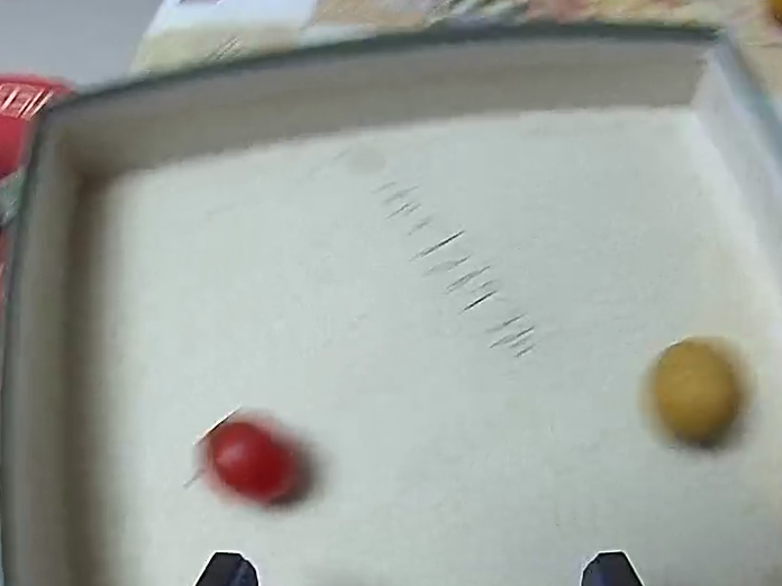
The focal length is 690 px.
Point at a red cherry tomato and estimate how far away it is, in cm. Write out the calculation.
Pixel: (249, 459)
Edges: (209, 432), (296, 490)
Size in pixels = √((296 − 209)² + (490 − 432)²) = 105 px
Actual size ≈ 2.4 cm
Depth = focal length × actual size ÷ size in pixels = 690 × 2.4 ÷ 105 = 15.8 cm
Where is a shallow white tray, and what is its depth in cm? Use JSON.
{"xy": [367, 71], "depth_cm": 18.2}
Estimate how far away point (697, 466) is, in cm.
16.5
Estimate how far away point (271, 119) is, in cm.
19.0
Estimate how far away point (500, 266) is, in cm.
18.4
